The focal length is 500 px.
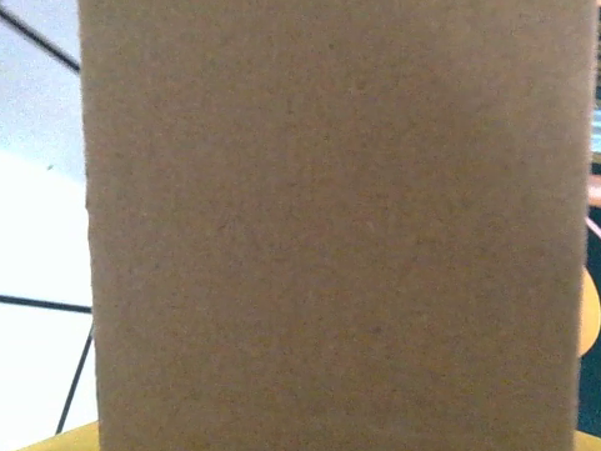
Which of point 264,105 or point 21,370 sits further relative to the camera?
point 21,370

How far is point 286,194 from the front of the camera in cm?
5.1

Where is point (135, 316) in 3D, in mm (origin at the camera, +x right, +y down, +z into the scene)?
(-17, 10, 52)

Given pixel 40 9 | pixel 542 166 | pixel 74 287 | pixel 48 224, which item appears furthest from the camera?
pixel 74 287

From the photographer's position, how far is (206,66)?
0.165 feet

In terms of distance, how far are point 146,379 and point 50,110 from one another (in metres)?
0.18

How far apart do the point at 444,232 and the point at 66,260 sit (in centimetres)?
21.4

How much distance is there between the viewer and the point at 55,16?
0.647 feet

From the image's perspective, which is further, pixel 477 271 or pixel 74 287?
pixel 74 287

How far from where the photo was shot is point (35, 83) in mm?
195

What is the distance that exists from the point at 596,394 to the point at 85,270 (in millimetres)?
655

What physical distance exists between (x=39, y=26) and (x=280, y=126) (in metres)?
0.18

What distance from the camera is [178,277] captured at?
5.2 cm

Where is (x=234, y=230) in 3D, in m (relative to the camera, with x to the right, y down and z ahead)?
(-0.007, 0.001, 0.051)

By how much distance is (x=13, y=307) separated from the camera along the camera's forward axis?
0.673 ft

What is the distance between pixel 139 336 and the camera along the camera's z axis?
0.05 meters

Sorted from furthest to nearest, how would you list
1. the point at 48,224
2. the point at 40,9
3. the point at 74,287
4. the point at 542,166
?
1. the point at 74,287
2. the point at 48,224
3. the point at 40,9
4. the point at 542,166

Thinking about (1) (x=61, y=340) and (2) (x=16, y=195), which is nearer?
(2) (x=16, y=195)

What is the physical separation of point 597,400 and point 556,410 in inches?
27.89

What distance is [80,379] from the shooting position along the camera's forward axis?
24.7 cm

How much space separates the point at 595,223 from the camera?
67.6cm

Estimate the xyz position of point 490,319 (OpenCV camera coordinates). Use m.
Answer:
(0.019, 0.010, 0.050)
